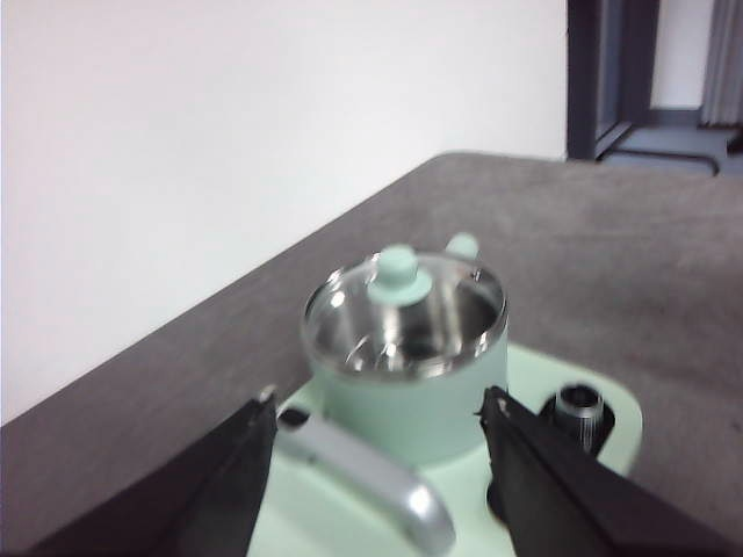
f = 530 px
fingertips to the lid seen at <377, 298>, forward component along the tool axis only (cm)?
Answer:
26.1 cm or so.
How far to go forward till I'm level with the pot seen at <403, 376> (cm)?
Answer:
Close to 19.7 cm.
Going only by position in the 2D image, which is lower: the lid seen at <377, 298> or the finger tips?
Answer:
In the 2D image, the finger tips appear lower than the lid seen at <377, 298>.
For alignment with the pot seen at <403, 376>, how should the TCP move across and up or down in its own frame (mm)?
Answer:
The gripper should go 14 mm to the right and 110 mm down.
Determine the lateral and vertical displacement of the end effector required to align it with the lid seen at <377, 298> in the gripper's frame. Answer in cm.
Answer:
Aligning the claw with the lid seen at <377, 298> in the end effector's frame takes 0.3 cm to the left and 8.2 cm down.
